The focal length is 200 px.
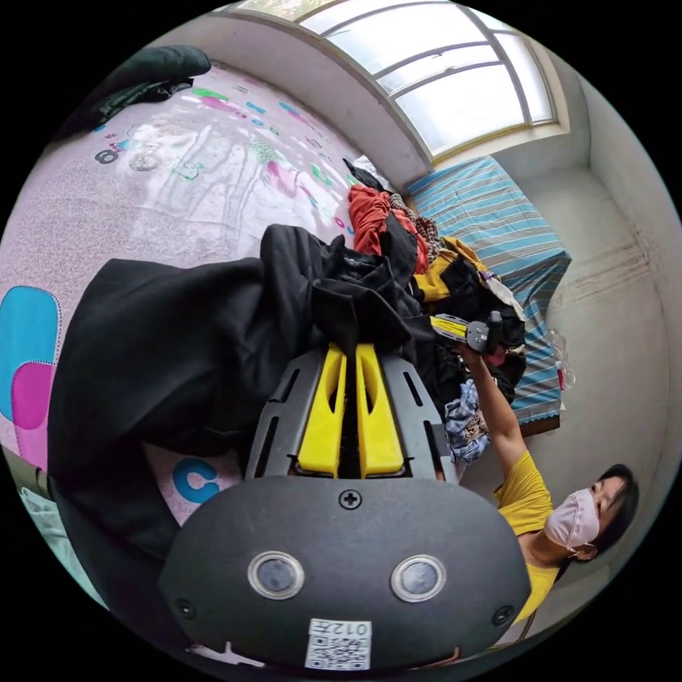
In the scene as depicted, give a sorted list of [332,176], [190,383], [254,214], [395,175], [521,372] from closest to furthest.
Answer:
[190,383] → [254,214] → [332,176] → [521,372] → [395,175]

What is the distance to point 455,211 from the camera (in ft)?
4.276

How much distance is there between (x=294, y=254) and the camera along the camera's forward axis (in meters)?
0.245

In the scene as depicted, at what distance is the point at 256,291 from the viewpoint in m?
0.180

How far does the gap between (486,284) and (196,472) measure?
116.7 centimetres

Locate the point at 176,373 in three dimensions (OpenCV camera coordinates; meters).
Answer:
(-0.116, 0.022, 0.113)

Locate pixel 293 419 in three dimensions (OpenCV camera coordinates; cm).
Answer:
(-1.9, 3.0, 7.4)

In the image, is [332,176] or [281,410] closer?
[281,410]

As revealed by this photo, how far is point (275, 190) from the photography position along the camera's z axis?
0.352m

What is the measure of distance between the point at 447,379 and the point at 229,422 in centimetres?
76.5

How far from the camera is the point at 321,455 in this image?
0.062m

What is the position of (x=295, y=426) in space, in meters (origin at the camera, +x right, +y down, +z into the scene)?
(-0.017, 0.032, 0.071)

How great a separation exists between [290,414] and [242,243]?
11.21 inches

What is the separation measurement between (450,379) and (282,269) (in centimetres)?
73.9

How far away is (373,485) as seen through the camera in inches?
1.89

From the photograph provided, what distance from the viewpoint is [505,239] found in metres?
1.052

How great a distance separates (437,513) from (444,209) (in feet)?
6.470

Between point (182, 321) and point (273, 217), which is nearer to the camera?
point (182, 321)

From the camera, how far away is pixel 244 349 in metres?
0.153

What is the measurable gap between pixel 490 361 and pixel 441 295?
1.443ft

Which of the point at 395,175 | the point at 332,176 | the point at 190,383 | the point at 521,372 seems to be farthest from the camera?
the point at 395,175

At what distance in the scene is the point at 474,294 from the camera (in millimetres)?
823

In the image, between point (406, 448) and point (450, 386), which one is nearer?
point (406, 448)
